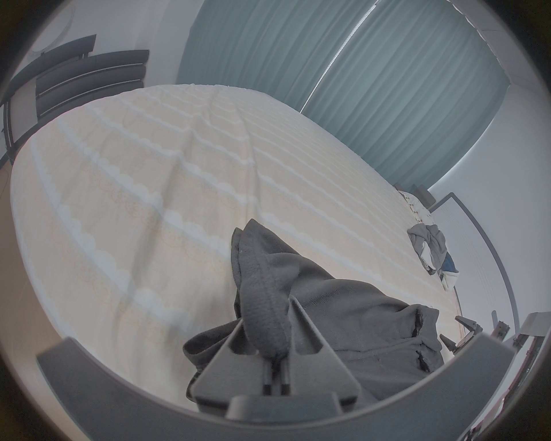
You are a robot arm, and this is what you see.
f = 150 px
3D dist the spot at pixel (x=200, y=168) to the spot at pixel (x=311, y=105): 150.4 centimeters
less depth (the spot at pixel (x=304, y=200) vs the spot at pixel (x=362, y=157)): The spot at pixel (x=304, y=200)
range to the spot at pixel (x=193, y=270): 11.5 centimeters
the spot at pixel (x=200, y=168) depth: 18.3 centimeters
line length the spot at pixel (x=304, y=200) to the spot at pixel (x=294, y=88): 149.1 centimeters
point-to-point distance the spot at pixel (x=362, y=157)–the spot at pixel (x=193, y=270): 173.3 centimeters
